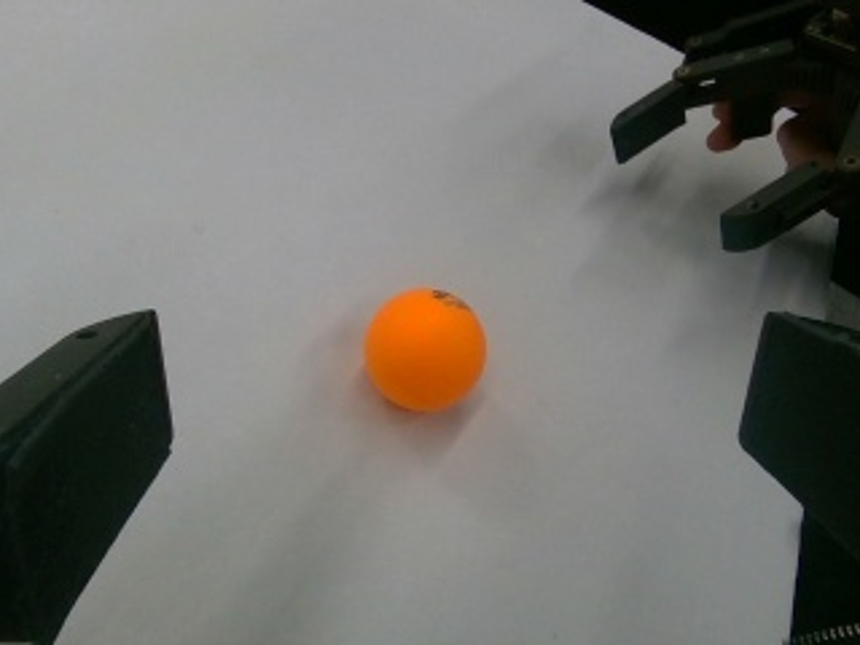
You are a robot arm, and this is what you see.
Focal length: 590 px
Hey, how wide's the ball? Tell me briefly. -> About 38mm, judging by the image.
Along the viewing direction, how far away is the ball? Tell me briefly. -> The camera is 177mm from the ball.
